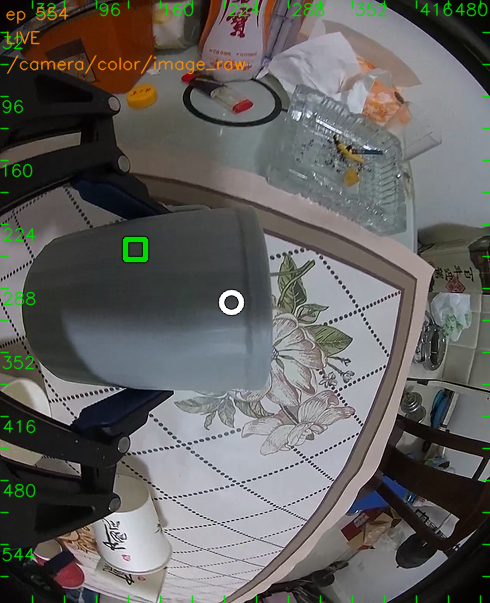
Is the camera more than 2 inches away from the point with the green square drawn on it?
Yes

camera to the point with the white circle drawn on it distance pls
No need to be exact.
About 3 inches

